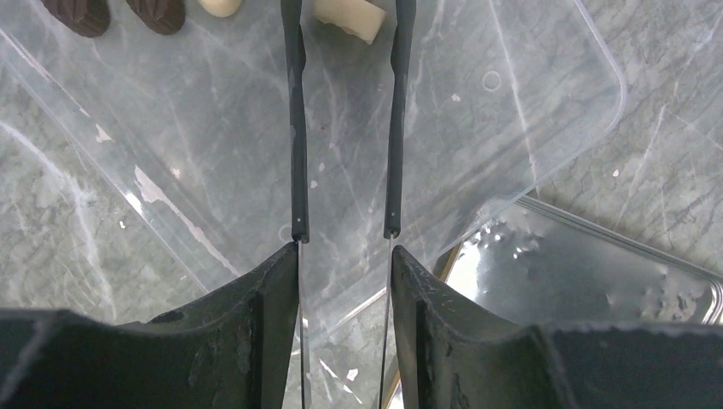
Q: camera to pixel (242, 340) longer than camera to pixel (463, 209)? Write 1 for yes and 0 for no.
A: 0
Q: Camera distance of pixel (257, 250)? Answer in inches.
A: The depth is 8.4 in.
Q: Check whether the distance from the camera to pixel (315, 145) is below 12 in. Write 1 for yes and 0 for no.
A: 1
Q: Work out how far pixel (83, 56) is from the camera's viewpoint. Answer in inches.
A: About 7.5 in from the camera.
